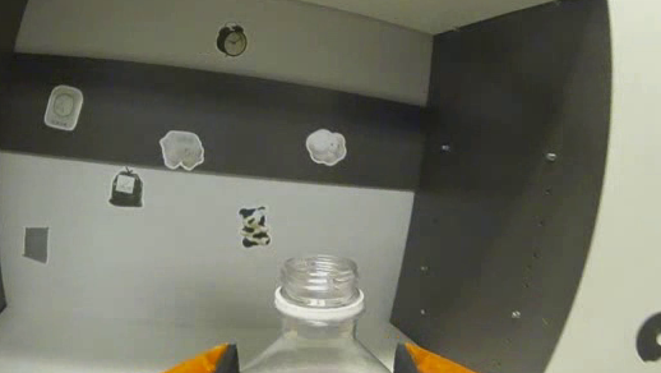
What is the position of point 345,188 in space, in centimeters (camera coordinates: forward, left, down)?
(44.7, -1.6, 0.3)

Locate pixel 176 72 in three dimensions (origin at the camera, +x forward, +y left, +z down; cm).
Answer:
(37.2, 15.3, -12.9)

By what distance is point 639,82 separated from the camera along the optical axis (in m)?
0.214

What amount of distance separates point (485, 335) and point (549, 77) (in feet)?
0.879

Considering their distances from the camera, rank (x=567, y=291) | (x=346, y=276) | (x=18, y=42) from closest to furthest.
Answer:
(x=346, y=276)
(x=567, y=291)
(x=18, y=42)

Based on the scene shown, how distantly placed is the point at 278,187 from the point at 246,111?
9.5cm

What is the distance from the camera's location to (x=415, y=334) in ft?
1.446

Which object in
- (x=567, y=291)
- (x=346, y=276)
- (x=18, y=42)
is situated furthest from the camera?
(x=18, y=42)

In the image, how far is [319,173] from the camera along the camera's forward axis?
435 mm

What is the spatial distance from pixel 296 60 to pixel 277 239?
217mm

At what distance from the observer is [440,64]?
45.6cm

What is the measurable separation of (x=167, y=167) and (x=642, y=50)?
42.9cm

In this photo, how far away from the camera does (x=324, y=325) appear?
123 millimetres

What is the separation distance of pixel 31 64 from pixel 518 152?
0.486 m

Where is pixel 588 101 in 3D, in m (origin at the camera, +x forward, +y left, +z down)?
(0.262, -0.199, -0.071)

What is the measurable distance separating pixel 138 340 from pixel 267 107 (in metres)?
0.312

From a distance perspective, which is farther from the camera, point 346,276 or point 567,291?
point 567,291

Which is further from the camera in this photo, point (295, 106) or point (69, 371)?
point (295, 106)

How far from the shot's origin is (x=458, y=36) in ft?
1.401

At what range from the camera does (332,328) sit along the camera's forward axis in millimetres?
126

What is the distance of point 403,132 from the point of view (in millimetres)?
462

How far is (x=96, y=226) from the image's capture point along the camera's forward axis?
0.369 metres
